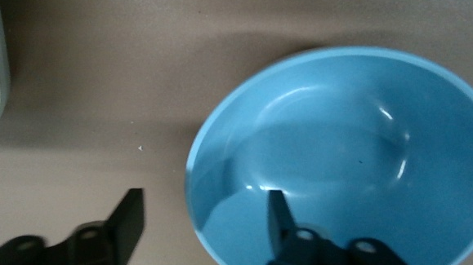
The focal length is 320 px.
the blue bowl at pixel column 366, row 134 sideways correction: Right by 8.8 cm
forward distance from fingertips along the tool axis to the blue bowl at pixel column 366, row 134: 1.2 cm
up-down alignment to the blue bowl at pixel column 366, row 134, tool frame: Up by 4.1 cm
